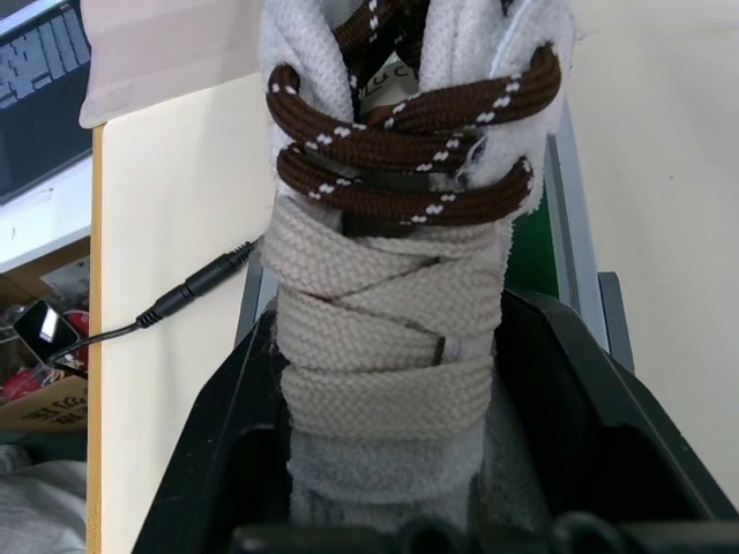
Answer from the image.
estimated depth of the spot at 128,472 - 20.4 cm.
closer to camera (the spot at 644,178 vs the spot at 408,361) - The spot at 408,361.
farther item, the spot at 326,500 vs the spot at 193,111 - The spot at 193,111.
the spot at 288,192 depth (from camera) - 6.3 cm.
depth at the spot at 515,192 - 6.0 cm.
